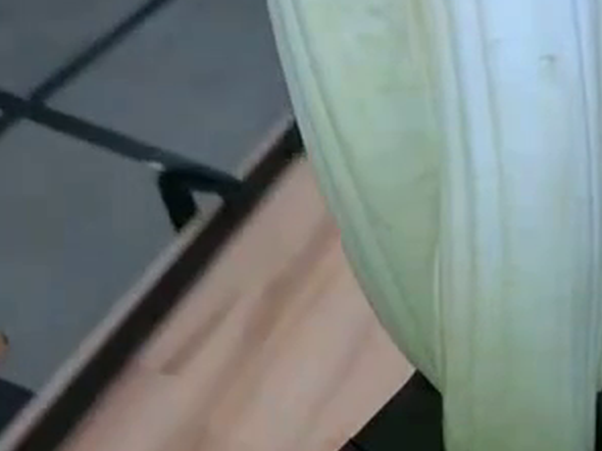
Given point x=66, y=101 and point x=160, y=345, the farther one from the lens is point x=66, y=101.
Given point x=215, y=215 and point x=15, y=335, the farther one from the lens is point x=15, y=335.
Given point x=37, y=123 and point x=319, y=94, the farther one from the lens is point x=37, y=123.
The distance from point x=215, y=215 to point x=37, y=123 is 171 cm.
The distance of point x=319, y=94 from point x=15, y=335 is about 177 cm.
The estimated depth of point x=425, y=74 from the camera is 8 cm.
